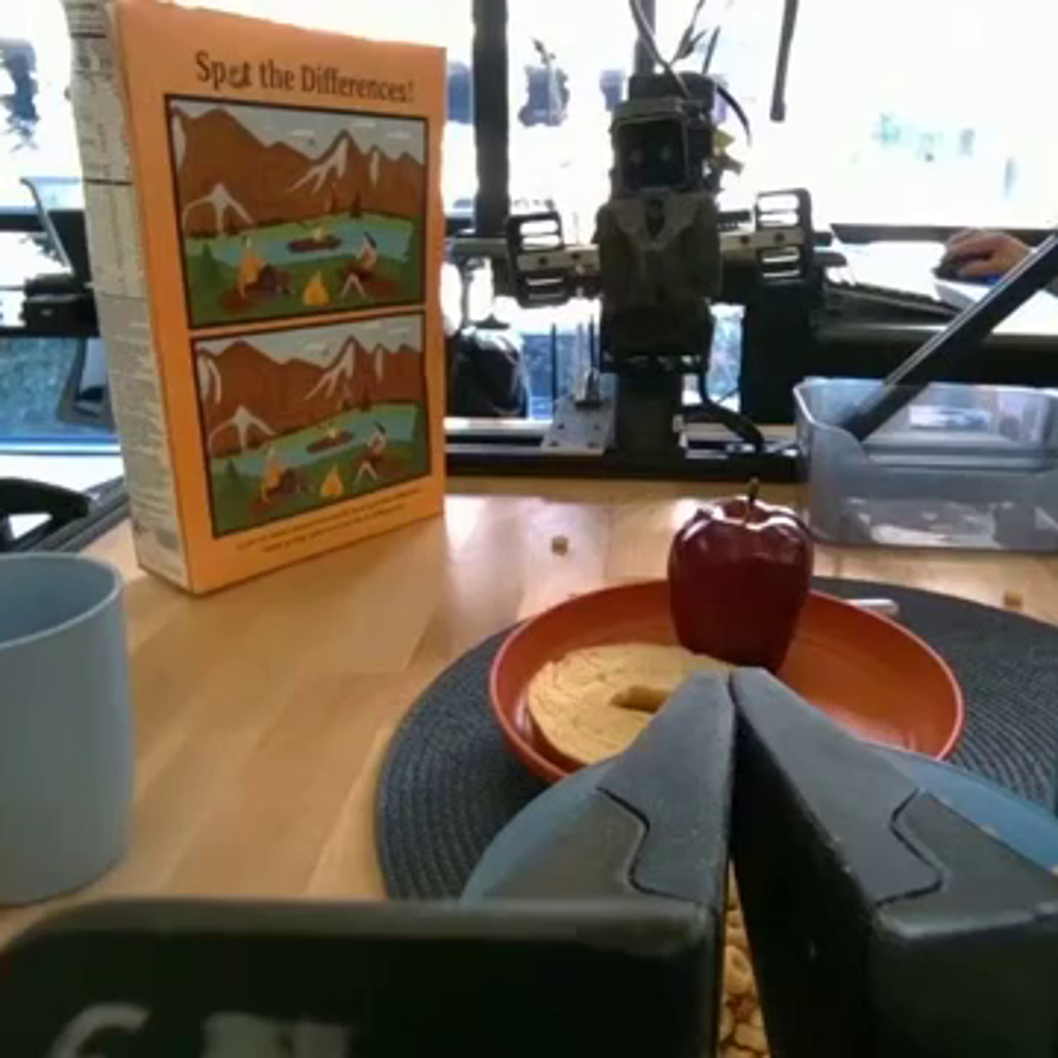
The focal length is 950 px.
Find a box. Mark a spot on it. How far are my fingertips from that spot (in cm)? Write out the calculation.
Where the fingertips would meet: at (720, 704), depth ≈ 11.0 cm
Box: at (260, 127), depth ≈ 49.8 cm
Forward = object depth − fingertip depth = 49.8 − 11.0 = 38.8 cm
Right of the fingertips ≈ -20.6 cm
Down from the fingertips ≈ -23.5 cm
Distance = √(forward² + right² + down²) = √(38.8² + (-20.6)² + (-23.5)²) = 49.8 cm
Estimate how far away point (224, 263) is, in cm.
50.4
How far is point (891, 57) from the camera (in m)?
3.304
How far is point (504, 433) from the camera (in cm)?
82.7
